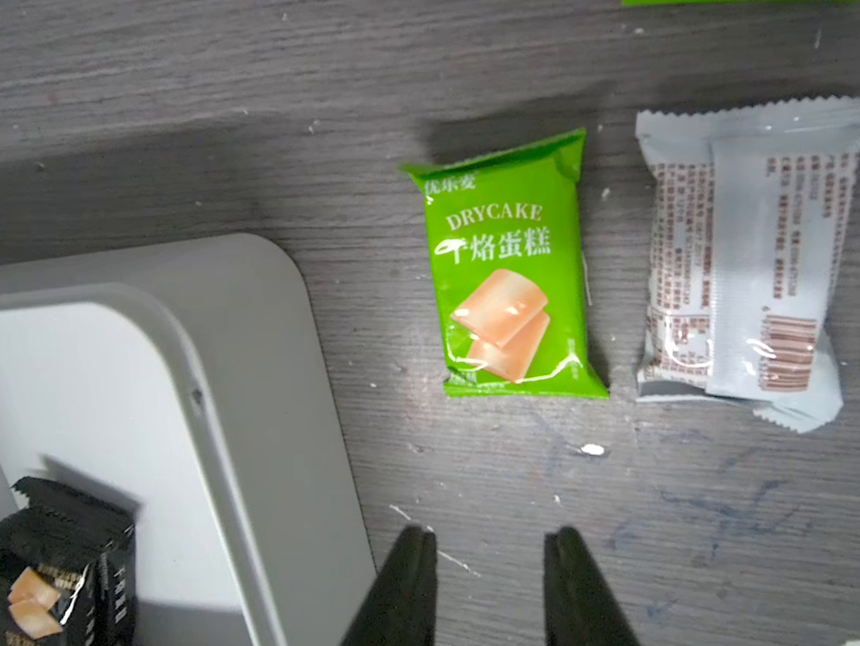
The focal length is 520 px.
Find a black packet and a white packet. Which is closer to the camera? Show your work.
Black packet: pixel (101, 519), depth ≈ 22.4 cm
White packet: pixel (755, 171), depth ≈ 12.7 cm
Comparison: 12.7 < 22.4
Answer: white packet
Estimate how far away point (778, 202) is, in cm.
12.7
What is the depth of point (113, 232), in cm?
20.0
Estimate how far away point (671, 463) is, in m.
0.17
